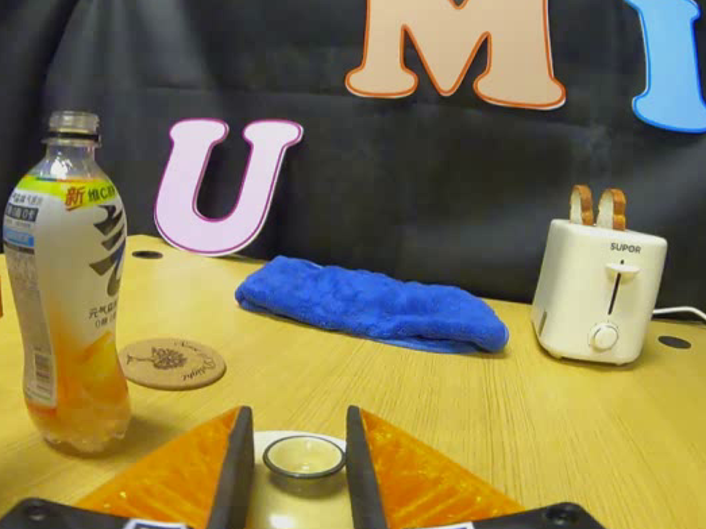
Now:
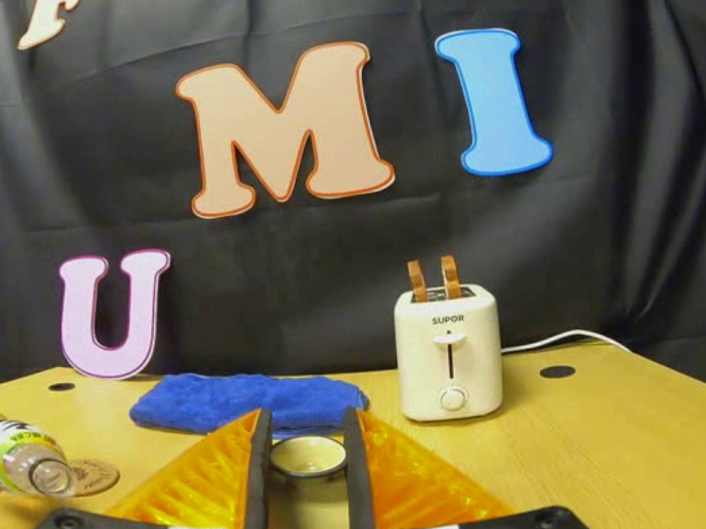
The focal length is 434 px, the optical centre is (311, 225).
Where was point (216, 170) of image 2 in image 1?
[380, 50]
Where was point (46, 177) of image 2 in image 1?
[179, 36]
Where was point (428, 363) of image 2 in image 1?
[592, 291]
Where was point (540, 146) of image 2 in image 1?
[705, 113]
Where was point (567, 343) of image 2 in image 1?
[680, 318]
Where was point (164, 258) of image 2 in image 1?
[295, 131]
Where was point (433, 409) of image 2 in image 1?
[580, 345]
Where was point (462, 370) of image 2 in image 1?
[621, 307]
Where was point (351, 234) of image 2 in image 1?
[506, 147]
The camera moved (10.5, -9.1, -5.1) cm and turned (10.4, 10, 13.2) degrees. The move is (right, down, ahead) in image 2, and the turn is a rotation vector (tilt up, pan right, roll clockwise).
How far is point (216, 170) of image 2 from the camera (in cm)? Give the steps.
Match in image 1: (380, 50)
Lens distortion: too large to triangulate
Estimated depth ~ 78.6 cm
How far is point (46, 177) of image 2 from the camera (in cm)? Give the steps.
Match in image 1: (179, 36)
Lens distortion: too large to triangulate
Estimated depth ~ 86.0 cm
